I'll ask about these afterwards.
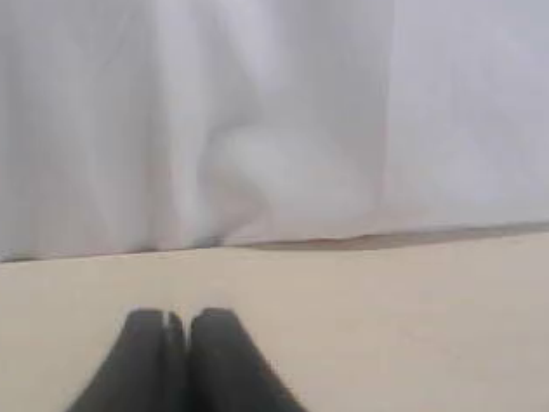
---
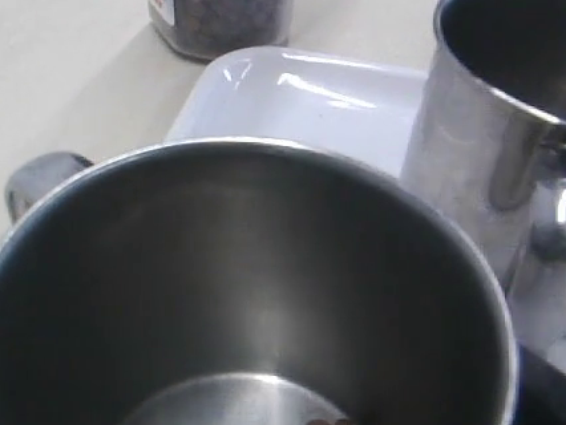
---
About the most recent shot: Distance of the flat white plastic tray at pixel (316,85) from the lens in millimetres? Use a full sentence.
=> Measured from the camera, the flat white plastic tray at pixel (316,85) is 285 mm away.
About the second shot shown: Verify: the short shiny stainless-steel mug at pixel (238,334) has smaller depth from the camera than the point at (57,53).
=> Yes.
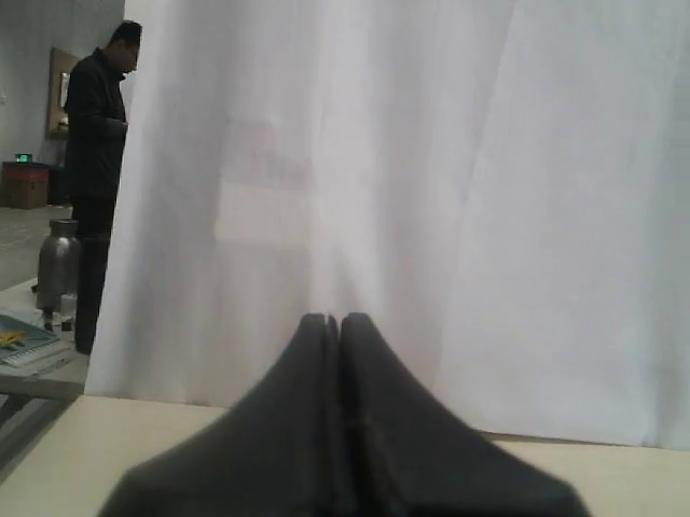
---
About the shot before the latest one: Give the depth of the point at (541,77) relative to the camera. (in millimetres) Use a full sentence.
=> By my estimate, the point at (541,77) is 215 mm from the camera.
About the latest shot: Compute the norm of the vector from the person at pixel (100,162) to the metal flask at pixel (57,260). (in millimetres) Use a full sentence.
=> The estimated distance from the metal flask at pixel (57,260) to the person at pixel (100,162) is 1357 mm.
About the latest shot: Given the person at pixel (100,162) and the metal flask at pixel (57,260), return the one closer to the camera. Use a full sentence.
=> Of the person at pixel (100,162) and the metal flask at pixel (57,260), nearest the camera position is the metal flask.
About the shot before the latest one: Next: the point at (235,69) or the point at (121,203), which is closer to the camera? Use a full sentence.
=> Checking the point at (235,69) against the point at (121,203), the one with less depth is the point at (121,203).
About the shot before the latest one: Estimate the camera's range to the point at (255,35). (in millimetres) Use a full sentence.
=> The distance from the camera to the point at (255,35) is 298 mm.
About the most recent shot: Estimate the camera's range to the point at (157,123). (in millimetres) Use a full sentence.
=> From the lens, the point at (157,123) is about 610 mm away.
